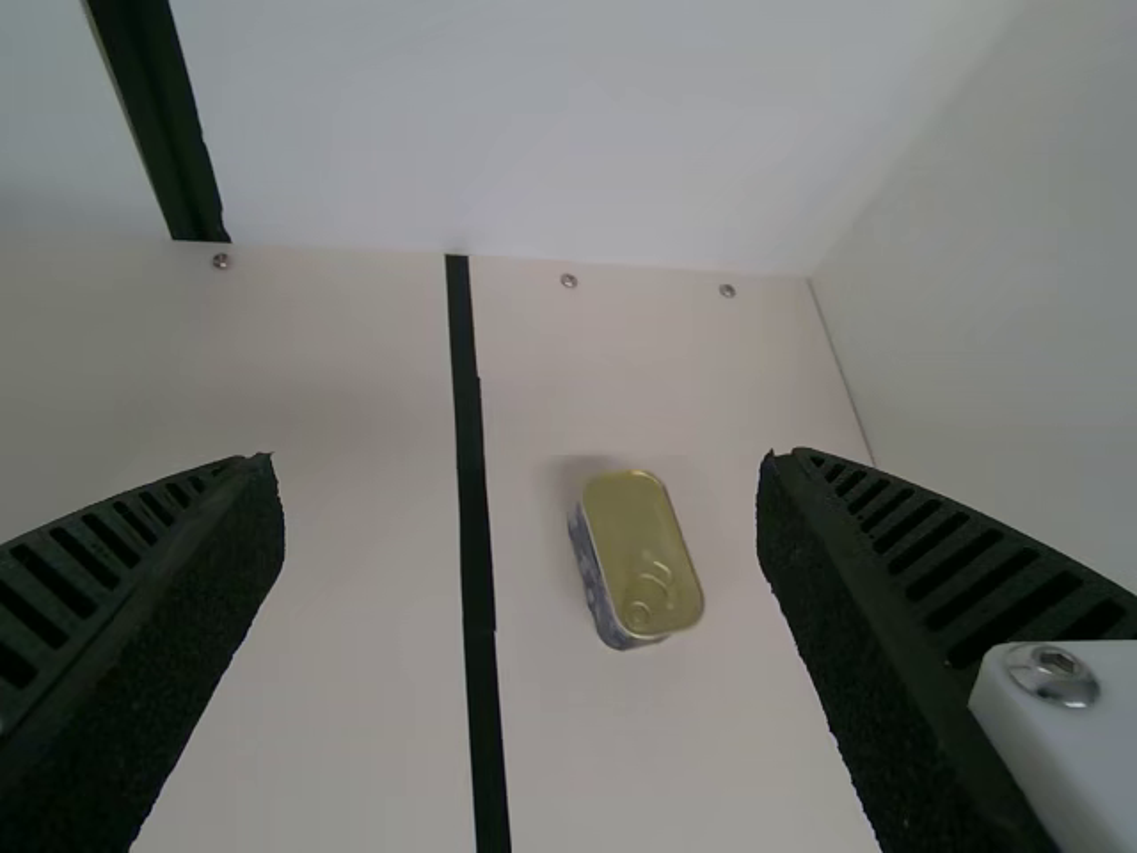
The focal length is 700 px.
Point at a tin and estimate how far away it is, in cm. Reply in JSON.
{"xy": [644, 548], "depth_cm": 41.0}
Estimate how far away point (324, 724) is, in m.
0.37
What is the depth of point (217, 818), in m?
0.34
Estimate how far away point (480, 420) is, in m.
0.48
